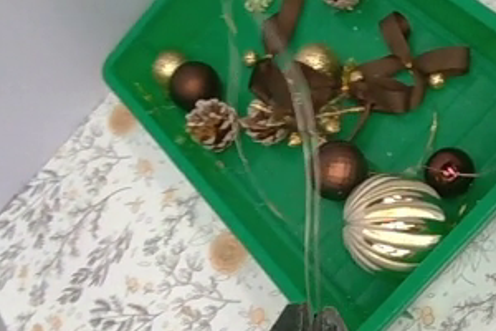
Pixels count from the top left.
> If a sheet were pulled sideways across the picture so it covered the brown ball at (194, 83) before the gold ball at (314, 55), which side would it come from, left or right?
Left.
> Suppose a bug flipped the camera feed horizontally. Would the brown ball at (194, 83) then show up to the left or right of the gold ball at (314, 55)?
Right.
